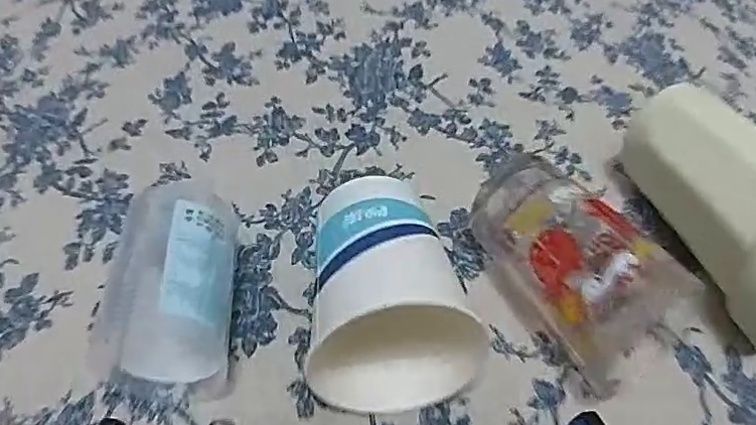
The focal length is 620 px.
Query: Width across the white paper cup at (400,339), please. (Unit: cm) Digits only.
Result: 5.7
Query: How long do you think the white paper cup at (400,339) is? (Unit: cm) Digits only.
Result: 9.7
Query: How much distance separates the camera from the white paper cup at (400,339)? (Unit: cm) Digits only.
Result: 23.4
